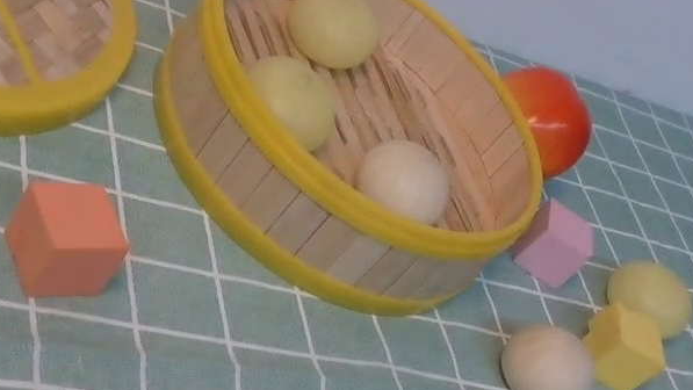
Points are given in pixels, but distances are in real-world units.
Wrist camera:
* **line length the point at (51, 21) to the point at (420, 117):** 0.24 m
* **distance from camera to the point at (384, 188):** 0.58 m
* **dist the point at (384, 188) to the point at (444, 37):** 0.15 m
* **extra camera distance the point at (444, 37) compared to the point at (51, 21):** 0.15 m
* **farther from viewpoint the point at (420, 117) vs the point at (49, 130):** the point at (420, 117)
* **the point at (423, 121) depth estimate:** 0.67 m
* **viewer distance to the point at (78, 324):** 0.45 m
